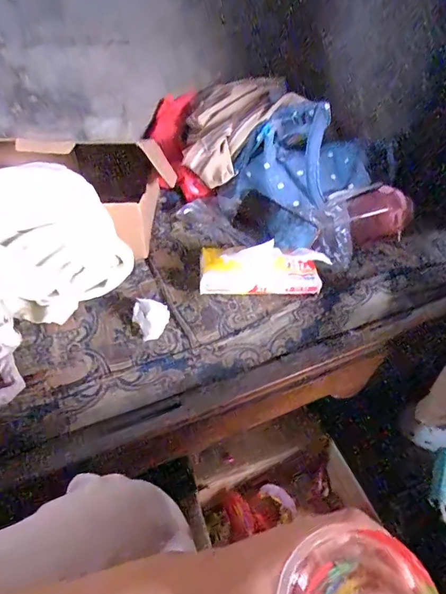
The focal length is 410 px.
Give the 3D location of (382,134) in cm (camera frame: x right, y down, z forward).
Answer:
(29.1, -29.8, 74.8)

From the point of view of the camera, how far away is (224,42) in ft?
2.38

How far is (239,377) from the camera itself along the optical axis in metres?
0.56

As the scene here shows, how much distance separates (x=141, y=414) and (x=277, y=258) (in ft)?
0.93

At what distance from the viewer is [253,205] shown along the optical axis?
74.4 centimetres

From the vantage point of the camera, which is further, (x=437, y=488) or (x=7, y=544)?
(x=437, y=488)

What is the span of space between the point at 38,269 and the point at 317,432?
47.9 centimetres

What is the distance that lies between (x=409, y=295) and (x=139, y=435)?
1.516ft

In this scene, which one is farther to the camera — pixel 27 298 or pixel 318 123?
pixel 318 123

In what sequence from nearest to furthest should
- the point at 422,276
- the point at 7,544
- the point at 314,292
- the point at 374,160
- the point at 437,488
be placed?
1. the point at 7,544
2. the point at 437,488
3. the point at 314,292
4. the point at 422,276
5. the point at 374,160

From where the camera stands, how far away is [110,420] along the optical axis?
1.658 ft

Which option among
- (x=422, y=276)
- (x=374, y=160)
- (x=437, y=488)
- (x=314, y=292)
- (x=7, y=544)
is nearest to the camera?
(x=7, y=544)

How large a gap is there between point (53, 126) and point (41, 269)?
451 mm

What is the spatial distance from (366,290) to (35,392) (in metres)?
0.48

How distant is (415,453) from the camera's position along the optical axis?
0.62 meters

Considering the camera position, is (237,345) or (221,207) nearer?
(237,345)

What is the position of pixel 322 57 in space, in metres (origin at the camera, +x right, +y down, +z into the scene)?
(0.204, -0.489, 0.837)

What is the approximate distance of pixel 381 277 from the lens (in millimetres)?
650

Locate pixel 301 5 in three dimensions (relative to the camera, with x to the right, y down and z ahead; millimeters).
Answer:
(143, -530, 743)

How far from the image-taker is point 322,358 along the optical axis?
0.59 metres

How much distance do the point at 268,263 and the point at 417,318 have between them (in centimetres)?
26.4

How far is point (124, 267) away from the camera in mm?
553

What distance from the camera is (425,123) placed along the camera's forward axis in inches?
29.19
